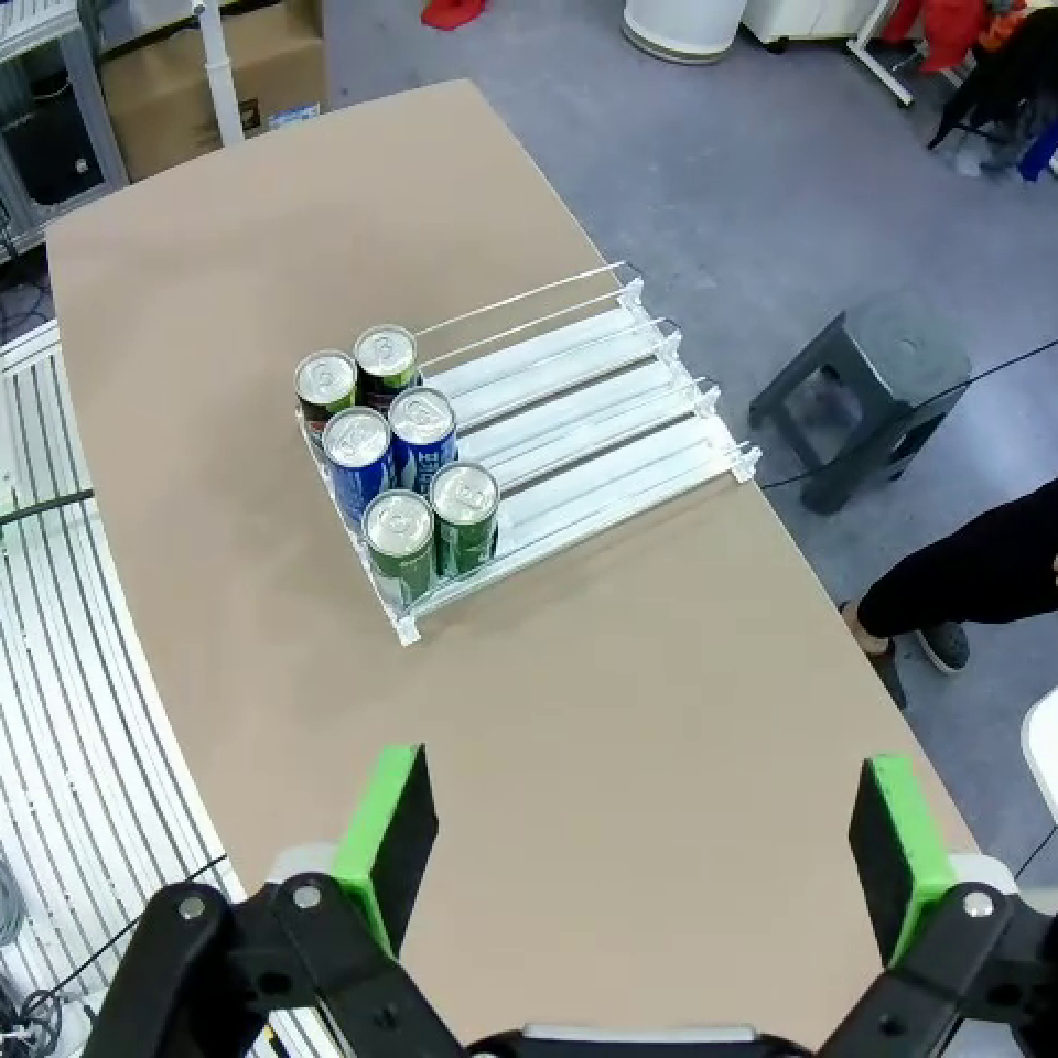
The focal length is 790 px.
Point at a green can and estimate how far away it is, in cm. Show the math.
Position in the image: (397, 527)
Edge pixels: (367, 549), (433, 545)
Size in the image = sqrt((433 - 367)**2 + (549 - 545)**2) = 66 px
Actual size ~ 4.8 cm
Distance from the camera = focal length * actual size / size in the image = 790 * 4.8 / 66 = 57.5 cm
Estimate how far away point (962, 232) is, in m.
2.337
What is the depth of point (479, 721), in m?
0.646
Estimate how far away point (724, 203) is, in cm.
212.1
